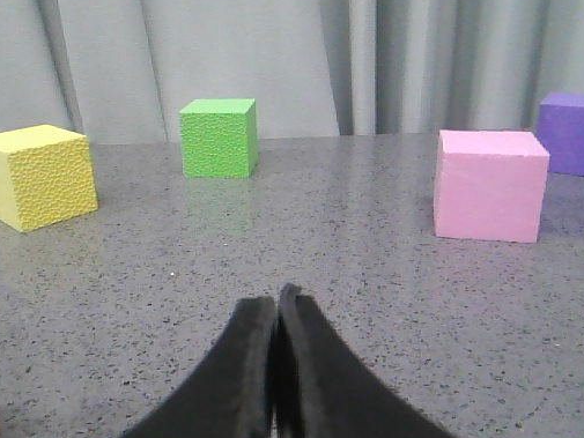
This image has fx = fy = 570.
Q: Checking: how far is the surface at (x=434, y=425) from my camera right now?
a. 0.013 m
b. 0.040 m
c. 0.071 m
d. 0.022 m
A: c.
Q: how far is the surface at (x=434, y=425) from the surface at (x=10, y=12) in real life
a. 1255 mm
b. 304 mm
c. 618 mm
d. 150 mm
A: c.
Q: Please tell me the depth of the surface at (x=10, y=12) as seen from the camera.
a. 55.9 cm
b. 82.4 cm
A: a.
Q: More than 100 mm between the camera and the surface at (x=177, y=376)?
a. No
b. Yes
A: b.
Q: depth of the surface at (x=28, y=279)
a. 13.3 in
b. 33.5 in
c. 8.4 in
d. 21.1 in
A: a.
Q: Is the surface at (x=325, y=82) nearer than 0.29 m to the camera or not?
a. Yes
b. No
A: b.
